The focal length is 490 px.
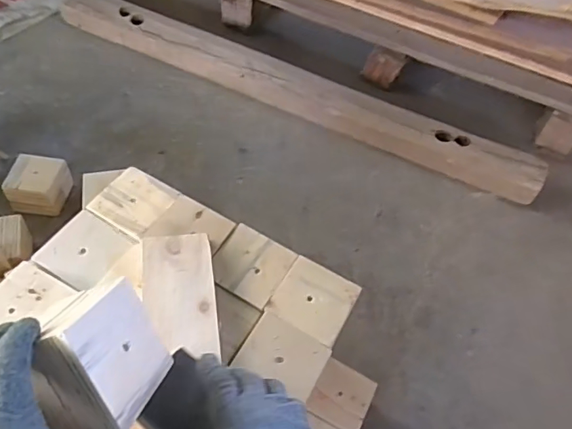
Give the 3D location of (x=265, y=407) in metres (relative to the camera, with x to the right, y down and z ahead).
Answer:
(-0.017, 0.163, 0.419)

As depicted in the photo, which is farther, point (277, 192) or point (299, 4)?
point (299, 4)

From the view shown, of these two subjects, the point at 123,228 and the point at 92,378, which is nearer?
the point at 92,378

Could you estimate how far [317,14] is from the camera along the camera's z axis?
4.034 feet

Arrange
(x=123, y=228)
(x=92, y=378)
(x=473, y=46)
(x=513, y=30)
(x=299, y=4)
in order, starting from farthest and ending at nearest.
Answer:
(x=299, y=4), (x=473, y=46), (x=513, y=30), (x=123, y=228), (x=92, y=378)

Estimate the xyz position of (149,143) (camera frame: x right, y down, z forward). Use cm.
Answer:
(-30.3, -15.8, 108.4)

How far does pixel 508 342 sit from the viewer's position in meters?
0.894

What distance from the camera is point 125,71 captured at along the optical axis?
1213 millimetres

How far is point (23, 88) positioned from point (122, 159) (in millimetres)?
361

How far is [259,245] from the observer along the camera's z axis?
24.80 inches

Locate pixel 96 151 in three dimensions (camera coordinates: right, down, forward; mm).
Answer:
(-414, -136, 1061)

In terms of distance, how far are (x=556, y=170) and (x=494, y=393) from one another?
53.6 centimetres

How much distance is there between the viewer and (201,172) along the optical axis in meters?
1.063

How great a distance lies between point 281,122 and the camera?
1.147 meters

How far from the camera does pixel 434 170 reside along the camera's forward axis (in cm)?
109.1

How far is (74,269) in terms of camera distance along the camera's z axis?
1.924 feet

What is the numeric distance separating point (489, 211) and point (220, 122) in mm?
633

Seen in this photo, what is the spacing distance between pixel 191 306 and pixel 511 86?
2.955ft

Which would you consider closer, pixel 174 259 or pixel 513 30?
pixel 174 259

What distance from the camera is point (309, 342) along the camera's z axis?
55.1 centimetres

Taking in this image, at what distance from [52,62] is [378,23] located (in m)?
0.819

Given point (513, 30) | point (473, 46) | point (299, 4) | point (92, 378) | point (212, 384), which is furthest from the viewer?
point (299, 4)

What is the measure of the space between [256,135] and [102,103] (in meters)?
0.377
